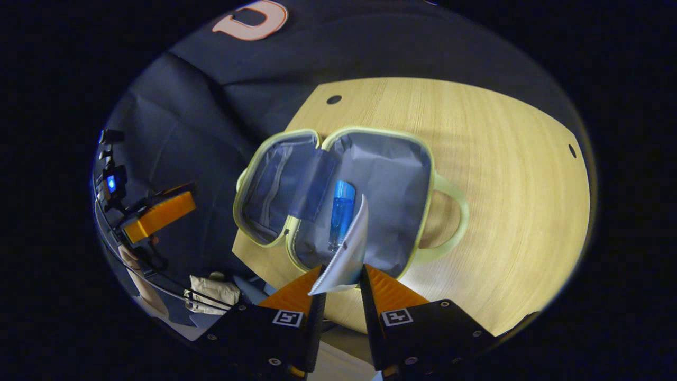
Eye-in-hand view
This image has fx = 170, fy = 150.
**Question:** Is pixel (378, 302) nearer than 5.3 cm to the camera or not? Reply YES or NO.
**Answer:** NO

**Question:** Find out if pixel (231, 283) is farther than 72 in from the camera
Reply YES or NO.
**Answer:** NO

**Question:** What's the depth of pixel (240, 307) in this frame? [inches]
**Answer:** Approximately 2.4 in

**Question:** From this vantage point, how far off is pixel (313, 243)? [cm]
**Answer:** Approximately 32.4 cm

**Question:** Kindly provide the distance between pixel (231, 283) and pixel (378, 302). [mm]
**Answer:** Approximately 1073 mm

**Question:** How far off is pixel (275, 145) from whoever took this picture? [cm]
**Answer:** Approximately 45.8 cm

